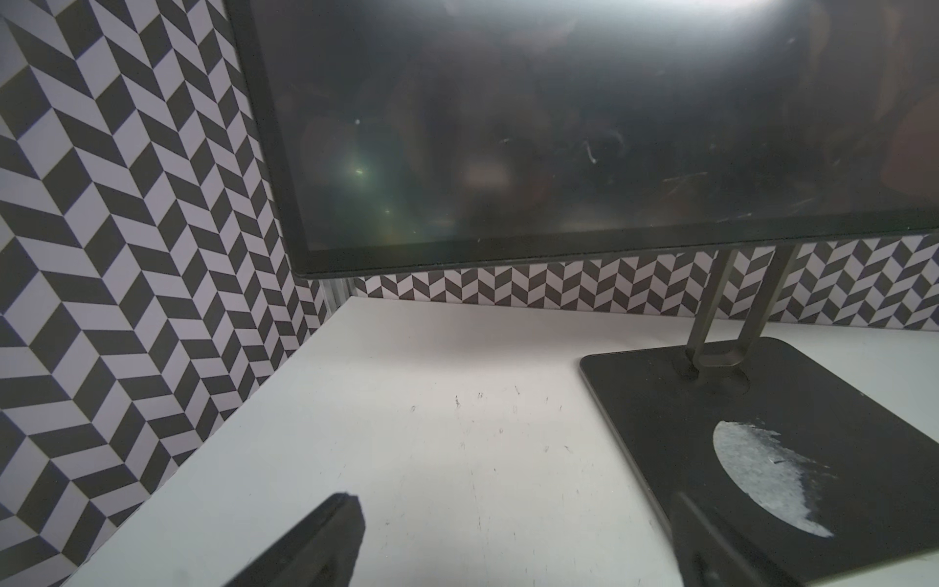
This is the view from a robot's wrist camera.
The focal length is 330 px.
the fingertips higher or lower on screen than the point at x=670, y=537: higher
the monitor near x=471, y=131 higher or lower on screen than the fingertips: higher
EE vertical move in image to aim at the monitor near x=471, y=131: up
